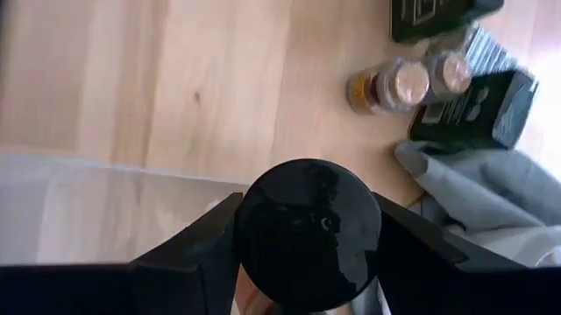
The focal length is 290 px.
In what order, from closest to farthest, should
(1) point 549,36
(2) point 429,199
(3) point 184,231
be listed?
(3) point 184,231, (2) point 429,199, (1) point 549,36

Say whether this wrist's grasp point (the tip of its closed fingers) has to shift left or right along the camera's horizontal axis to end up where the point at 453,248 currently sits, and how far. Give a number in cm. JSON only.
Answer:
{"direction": "right", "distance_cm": 2.8}

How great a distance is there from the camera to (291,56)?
0.24m

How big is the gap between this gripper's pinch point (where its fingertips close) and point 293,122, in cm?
14.2

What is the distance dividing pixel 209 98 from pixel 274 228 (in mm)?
166

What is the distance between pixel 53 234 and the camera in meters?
0.20

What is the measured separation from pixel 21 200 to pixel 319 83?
23.7 centimetres

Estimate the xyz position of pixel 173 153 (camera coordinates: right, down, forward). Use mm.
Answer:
(-81, -3, 217)

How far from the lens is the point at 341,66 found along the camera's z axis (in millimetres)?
253

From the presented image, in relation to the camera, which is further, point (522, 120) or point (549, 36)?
point (549, 36)

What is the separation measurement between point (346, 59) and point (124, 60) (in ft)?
0.59

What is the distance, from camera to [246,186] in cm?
23.5

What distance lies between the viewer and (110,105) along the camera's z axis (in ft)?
0.67

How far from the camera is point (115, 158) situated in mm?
206

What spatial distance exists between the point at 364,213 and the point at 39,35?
236 mm

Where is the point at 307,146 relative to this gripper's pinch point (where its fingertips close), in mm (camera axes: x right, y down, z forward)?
(14, -28, 139)

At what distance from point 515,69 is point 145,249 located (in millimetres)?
306

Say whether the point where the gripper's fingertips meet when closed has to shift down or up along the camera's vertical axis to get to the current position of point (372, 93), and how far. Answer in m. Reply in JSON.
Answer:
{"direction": "up", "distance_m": 0.069}

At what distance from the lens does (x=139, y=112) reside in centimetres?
20.9

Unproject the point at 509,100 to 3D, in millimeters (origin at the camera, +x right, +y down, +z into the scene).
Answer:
(166, -41, 203)

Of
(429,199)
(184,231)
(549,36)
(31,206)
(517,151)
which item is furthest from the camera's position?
(549,36)

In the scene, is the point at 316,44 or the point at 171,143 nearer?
the point at 171,143

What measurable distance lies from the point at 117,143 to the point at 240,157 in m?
0.09

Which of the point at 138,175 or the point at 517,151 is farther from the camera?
the point at 517,151

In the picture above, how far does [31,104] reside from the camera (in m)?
0.19

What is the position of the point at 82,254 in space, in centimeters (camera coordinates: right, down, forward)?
(-14.2, 7.1, 20.3)

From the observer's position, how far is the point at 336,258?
0.08m
